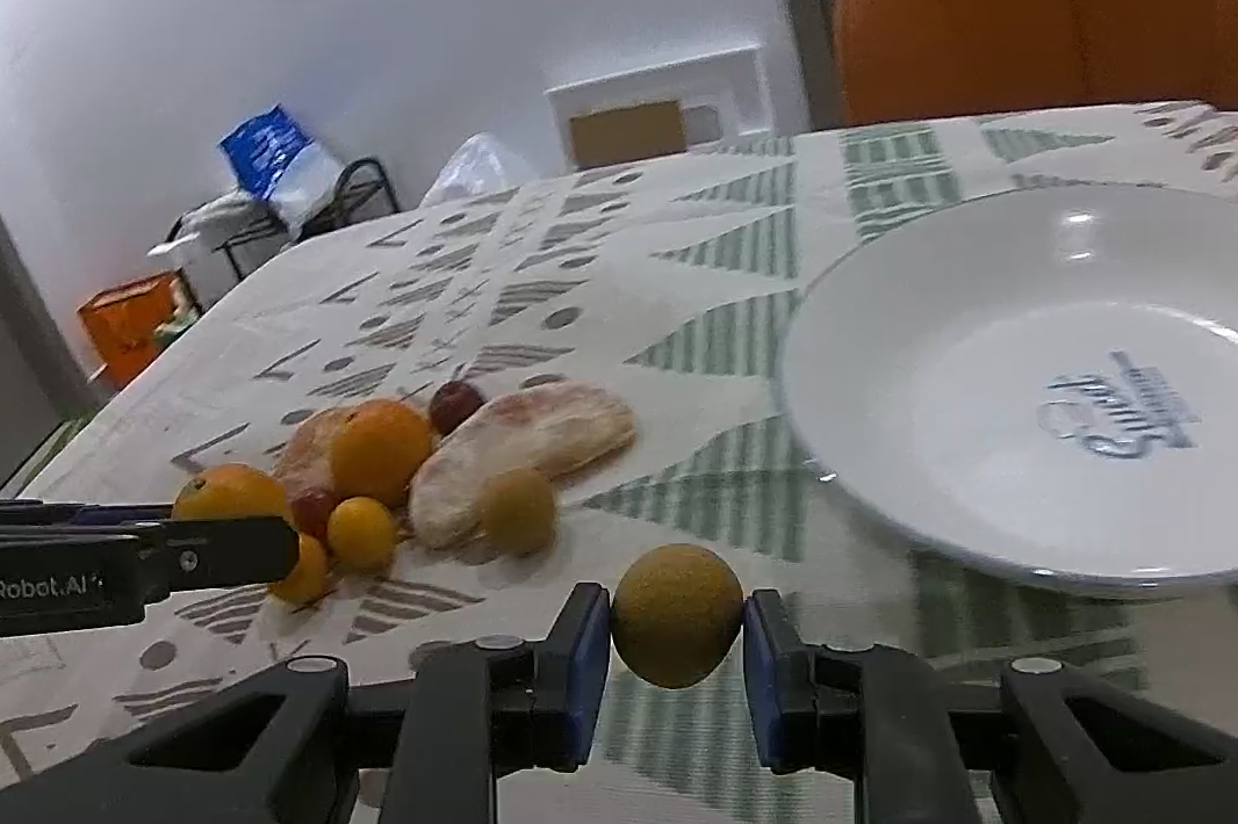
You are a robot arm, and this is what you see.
**Question:** How far is the brown fruit at (x=454, y=399) from me, looking through this camera, in metres?
**Answer:** approximately 0.334 meters

**Question:** Give your best guess for how wide the small yellow-brown fruit at (x=518, y=510) is. I need it in metres.
**Answer:** approximately 0.026 meters

**Question:** Estimate the distance from the camera to the small yellow-brown fruit at (x=518, y=510). I need it in metres.
**Answer:** approximately 0.270 meters

